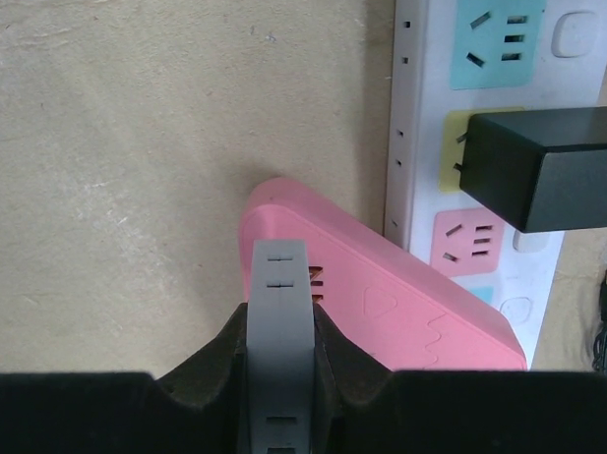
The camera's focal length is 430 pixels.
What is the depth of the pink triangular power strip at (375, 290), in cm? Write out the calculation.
Physical span ≈ 12.9 cm
Edges: (240, 224), (525, 365)
Apparent span = √((525 - 240)² + (365 - 224)²) = 318 px
Depth = focal length × physical span / apparent span = 430 × 12.9 / 318 = 17.4 cm
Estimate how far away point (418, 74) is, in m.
0.16
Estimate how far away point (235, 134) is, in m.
0.18
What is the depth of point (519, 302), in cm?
21.3
